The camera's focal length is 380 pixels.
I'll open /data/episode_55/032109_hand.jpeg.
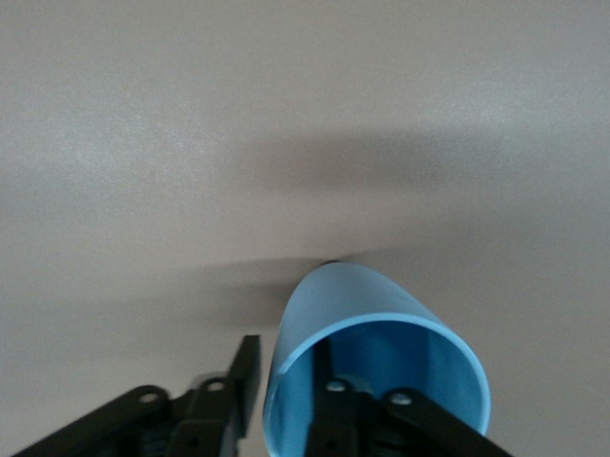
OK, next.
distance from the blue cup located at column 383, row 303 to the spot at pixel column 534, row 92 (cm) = 17
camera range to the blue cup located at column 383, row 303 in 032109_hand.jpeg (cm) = 13
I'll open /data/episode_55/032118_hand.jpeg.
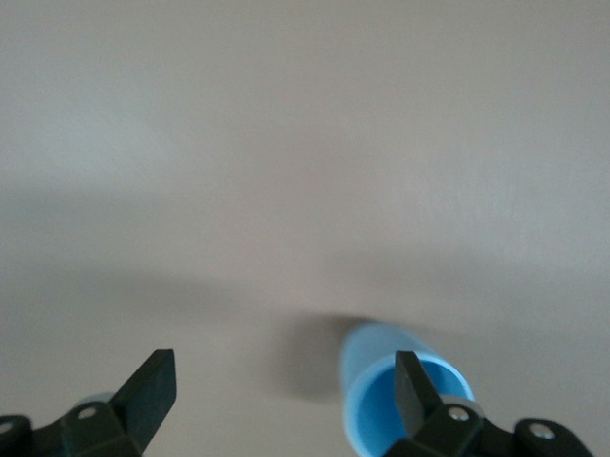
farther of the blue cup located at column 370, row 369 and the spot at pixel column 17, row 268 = spot at pixel column 17, row 268
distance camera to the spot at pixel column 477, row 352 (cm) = 33
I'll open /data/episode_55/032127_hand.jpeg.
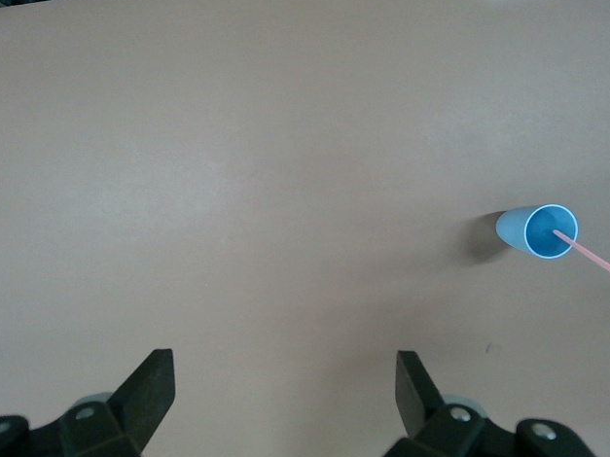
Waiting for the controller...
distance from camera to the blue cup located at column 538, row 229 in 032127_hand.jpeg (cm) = 61
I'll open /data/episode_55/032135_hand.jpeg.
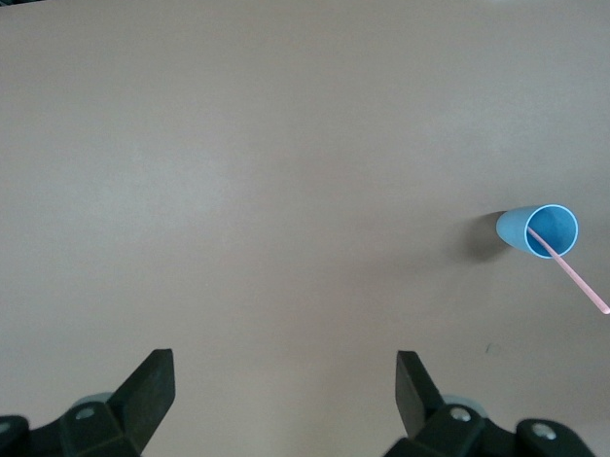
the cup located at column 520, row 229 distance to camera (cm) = 55
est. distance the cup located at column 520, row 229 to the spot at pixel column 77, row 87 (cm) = 72
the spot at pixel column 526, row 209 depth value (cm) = 57
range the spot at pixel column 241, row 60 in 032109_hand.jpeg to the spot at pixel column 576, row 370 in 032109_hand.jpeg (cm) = 29
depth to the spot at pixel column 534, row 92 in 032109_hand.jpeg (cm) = 21
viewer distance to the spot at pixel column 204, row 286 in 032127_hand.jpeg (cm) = 64
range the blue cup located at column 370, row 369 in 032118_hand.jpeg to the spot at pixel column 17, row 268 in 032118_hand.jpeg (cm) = 29
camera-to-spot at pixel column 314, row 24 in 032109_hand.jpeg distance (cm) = 20
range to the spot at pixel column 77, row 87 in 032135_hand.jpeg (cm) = 60
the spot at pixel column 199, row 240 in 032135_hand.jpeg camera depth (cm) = 63
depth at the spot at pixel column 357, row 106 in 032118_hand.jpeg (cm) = 31
